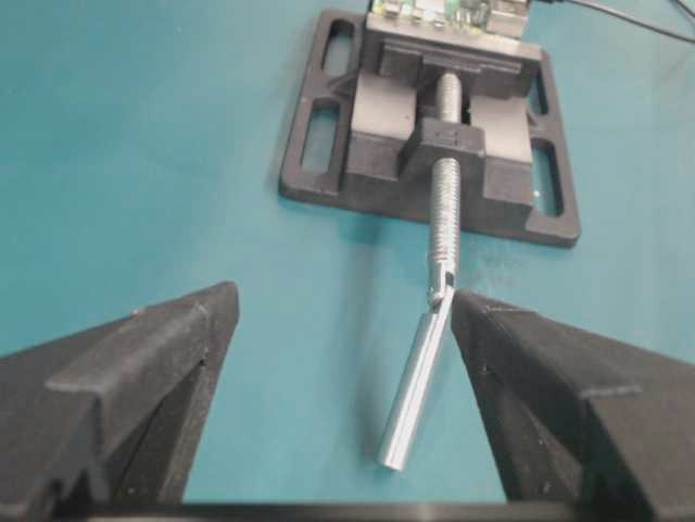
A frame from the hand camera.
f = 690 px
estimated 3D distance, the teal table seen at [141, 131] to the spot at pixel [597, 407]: 339 mm.
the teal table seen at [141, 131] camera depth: 386 mm.
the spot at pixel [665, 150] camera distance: 453 mm.
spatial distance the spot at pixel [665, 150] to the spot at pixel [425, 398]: 287 mm.
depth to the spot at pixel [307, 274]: 336 mm.
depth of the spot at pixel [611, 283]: 365 mm.
